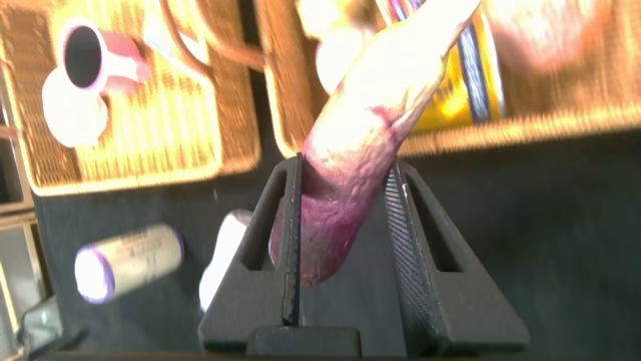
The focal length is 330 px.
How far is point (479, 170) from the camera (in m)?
0.283
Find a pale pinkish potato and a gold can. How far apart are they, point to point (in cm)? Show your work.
Pale pinkish potato: at (382, 96), depth: about 10.3 cm
Gold can: at (473, 66), depth: about 18.8 cm
Difference in the image plane: about 8.1 cm
Depth difference = 18.8 - 10.3 = 8.5 cm
Straight-line distance = sqrt(difference in the image plane^2 + depth difference^2) = sqrt(8.1^2 + 8.5^2) = 11.7 cm
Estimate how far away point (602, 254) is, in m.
0.252
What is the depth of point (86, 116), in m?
0.482
